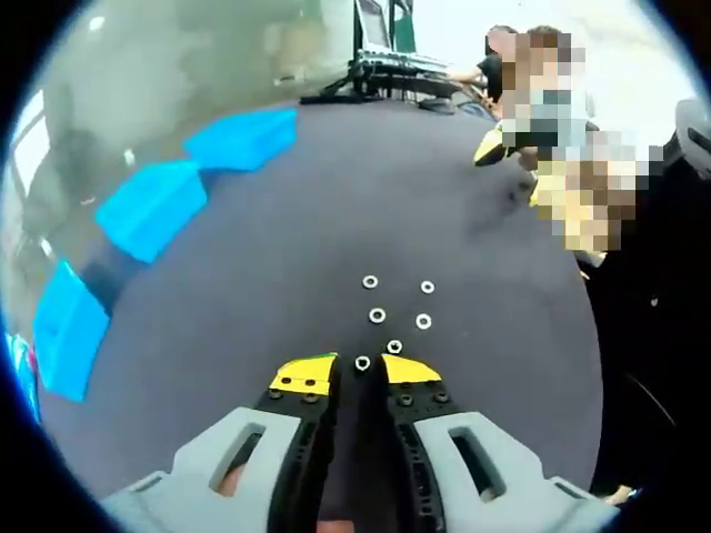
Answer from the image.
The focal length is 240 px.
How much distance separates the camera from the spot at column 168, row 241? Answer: 0.185 meters
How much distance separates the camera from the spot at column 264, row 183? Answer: 0.249 meters
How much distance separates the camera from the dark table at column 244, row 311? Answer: 0.142 meters
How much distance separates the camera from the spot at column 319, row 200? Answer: 0.223 meters
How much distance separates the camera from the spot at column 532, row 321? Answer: 0.135 meters
